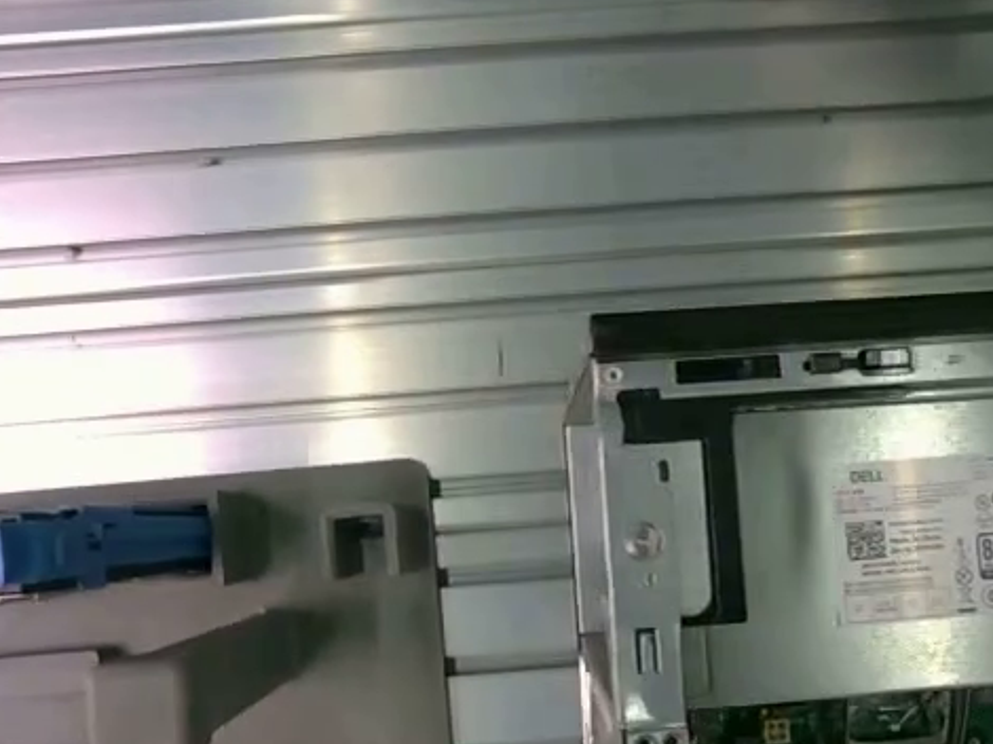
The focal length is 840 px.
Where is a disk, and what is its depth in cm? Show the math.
Location: (91, 548)
Endpoints: (96, 505), (103, 587)
Size in pixels = sqrt((103 - 96)**2 + (587 - 505)**2) = 82 px
Actual size ~ 2.5 cm
Distance from the camera = focal length * actual size / size in pixels = 840 * 2.5 / 82 = 25.6 cm
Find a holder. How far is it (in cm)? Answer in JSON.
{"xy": [189, 681], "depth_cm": 23.1}
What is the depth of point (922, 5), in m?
0.391
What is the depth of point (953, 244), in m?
0.386
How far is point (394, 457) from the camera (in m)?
0.377
